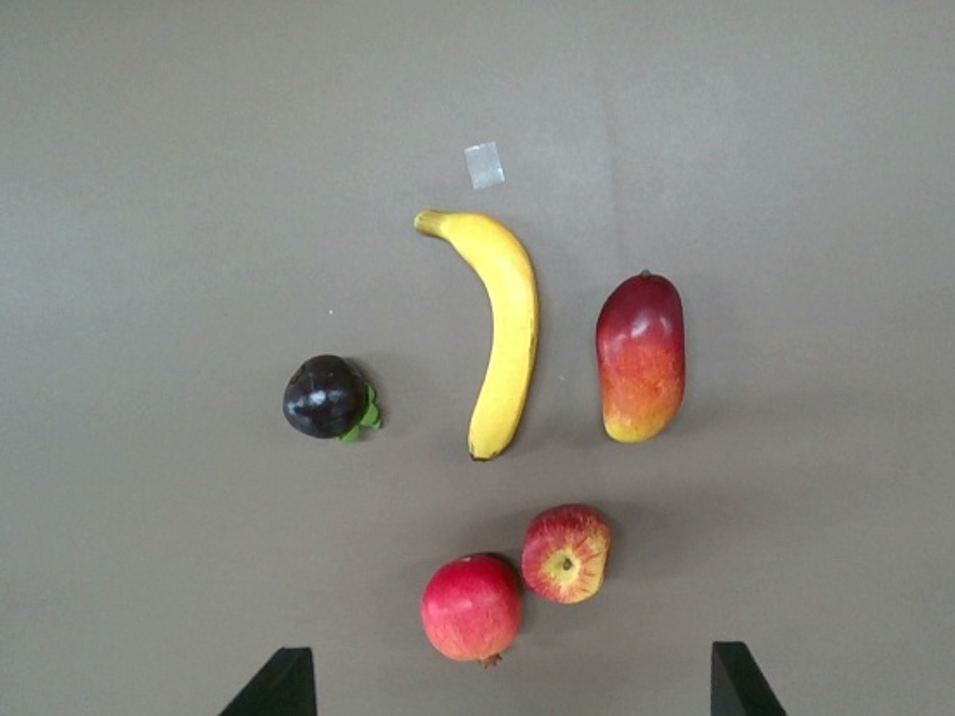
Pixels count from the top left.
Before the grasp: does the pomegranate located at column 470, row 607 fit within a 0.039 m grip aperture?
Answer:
no
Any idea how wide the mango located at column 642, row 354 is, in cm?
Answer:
6.1 cm
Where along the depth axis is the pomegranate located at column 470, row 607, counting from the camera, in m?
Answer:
0.493 m
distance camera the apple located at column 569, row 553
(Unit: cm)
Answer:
48.4 cm
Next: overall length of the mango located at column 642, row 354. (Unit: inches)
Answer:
4.6 in
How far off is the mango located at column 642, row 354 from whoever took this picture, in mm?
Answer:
457 mm
